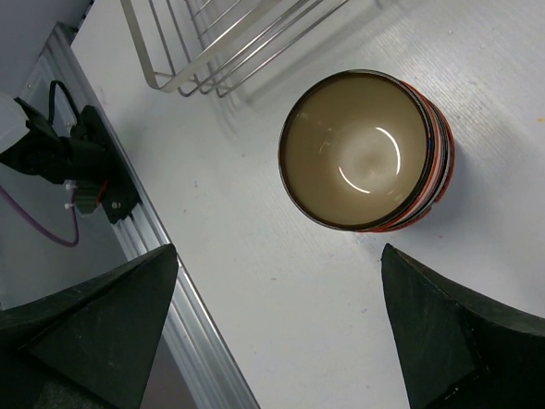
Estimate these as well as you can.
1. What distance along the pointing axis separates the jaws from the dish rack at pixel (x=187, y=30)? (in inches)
Around 16.1 in
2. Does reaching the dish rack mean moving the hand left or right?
Left
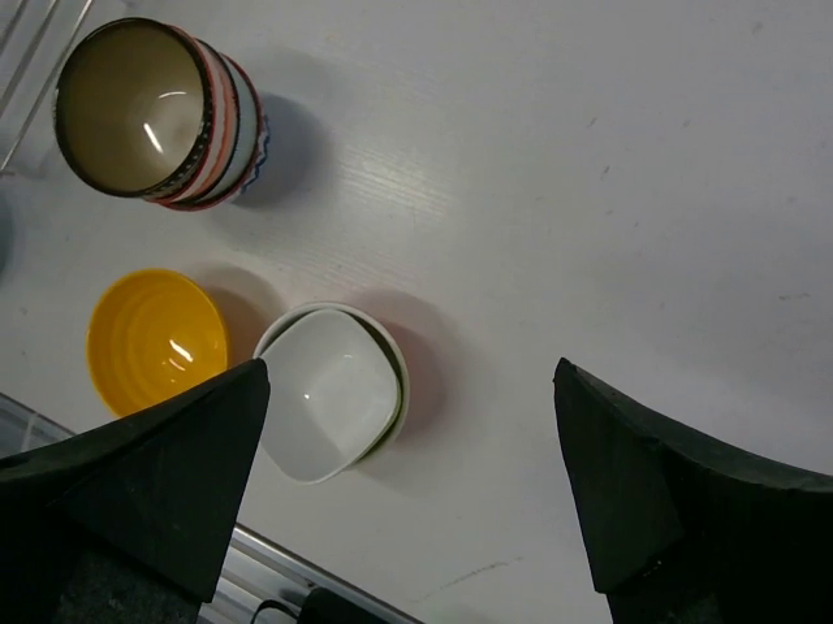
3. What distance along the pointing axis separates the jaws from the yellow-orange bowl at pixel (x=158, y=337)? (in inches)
Around 6.6 in
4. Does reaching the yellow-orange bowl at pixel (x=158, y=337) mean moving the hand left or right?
Left
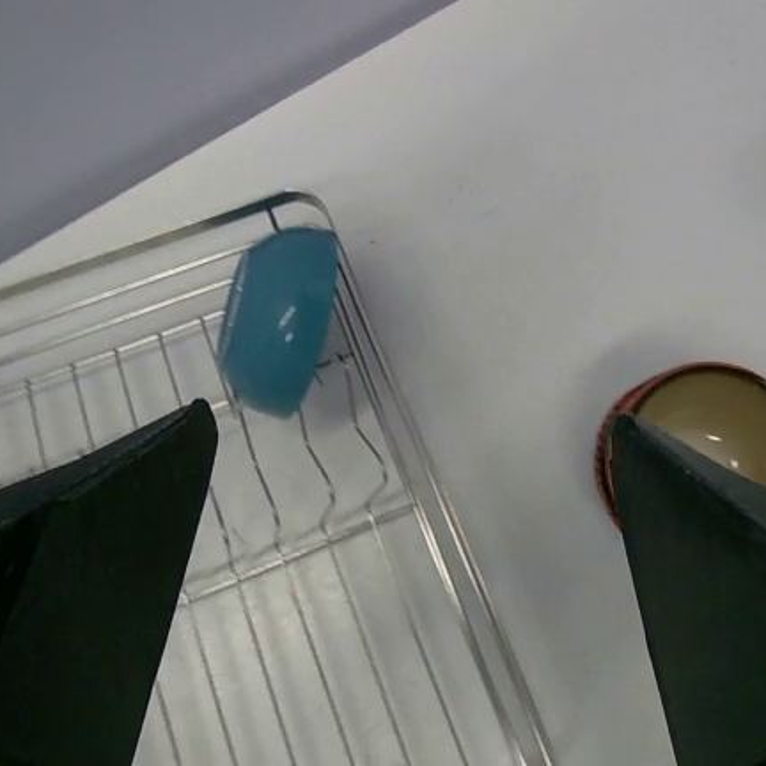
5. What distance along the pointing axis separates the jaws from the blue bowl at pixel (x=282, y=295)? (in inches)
Around 6.8 in
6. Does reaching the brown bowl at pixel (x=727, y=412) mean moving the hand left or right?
Right
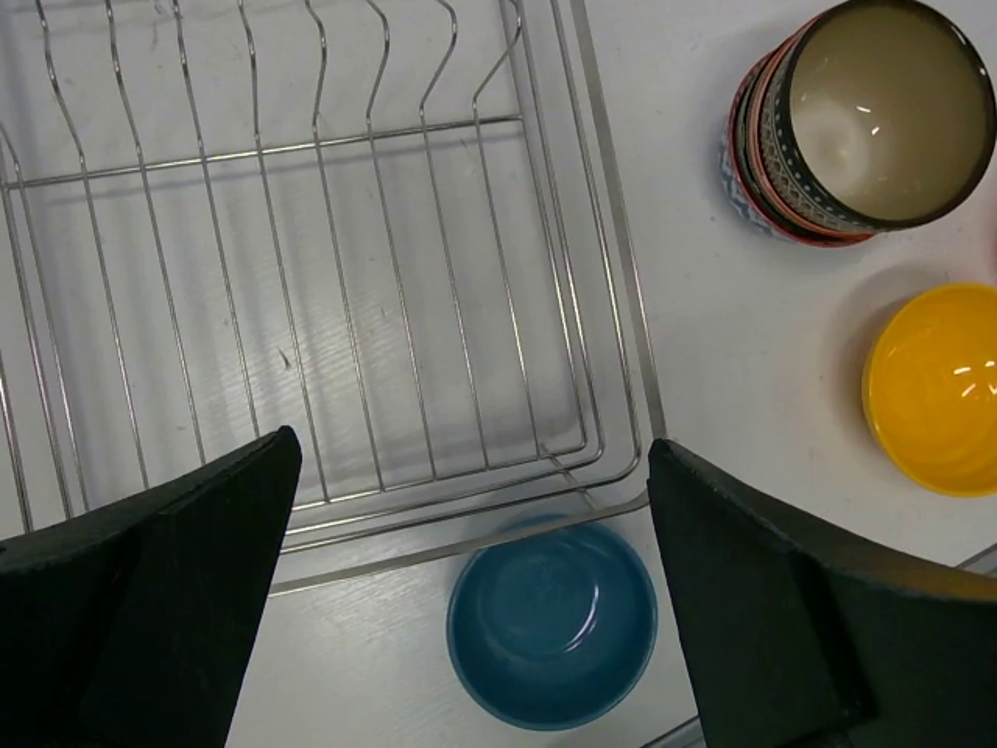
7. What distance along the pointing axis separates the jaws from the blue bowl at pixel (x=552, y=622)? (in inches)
Around 1.5 in
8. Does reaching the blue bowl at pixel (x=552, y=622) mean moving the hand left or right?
Right
